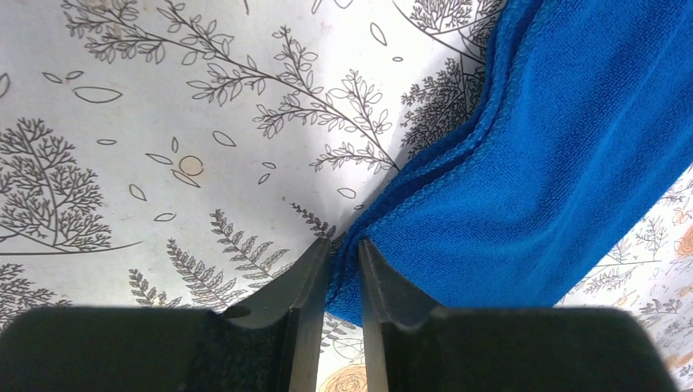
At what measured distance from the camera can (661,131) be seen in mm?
170

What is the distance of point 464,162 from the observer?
5.58 inches

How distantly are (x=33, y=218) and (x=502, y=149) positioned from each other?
167mm

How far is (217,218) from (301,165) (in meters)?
0.04

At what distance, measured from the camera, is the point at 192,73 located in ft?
0.34

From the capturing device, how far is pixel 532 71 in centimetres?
13.4

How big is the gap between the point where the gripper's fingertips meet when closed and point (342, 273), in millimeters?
13

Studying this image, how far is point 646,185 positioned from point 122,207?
0.24 m

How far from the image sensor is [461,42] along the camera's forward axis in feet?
0.42

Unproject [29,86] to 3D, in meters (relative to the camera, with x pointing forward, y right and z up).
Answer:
(0.093, -0.085, 0.030)

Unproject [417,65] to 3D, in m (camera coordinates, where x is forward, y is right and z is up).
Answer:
(0.127, 0.025, 0.049)

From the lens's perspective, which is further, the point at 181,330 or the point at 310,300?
the point at 310,300

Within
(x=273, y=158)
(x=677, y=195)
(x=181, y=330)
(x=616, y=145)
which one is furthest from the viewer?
(x=677, y=195)

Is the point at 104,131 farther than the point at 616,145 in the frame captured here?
No

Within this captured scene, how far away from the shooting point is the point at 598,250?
0.20m

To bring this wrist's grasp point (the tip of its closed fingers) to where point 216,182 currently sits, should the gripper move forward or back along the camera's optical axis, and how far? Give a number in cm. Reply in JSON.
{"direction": "back", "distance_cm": 2.7}

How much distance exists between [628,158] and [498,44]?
104 mm

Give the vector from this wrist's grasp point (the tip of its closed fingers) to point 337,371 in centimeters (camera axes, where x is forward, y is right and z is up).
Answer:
(4.5, -0.3, -7.6)

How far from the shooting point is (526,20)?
12.8 cm

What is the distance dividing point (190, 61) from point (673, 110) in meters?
0.21

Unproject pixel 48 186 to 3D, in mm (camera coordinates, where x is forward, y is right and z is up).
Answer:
(105, -90, 4)

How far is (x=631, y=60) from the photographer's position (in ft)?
0.47

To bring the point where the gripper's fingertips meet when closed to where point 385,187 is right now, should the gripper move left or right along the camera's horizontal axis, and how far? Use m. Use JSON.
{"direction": "right", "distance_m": 0.018}

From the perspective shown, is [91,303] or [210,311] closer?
[210,311]

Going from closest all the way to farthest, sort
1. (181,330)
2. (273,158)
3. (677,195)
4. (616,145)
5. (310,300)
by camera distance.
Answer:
(181,330)
(310,300)
(273,158)
(616,145)
(677,195)

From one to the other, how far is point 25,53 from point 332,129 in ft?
0.28

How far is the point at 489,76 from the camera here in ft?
0.44
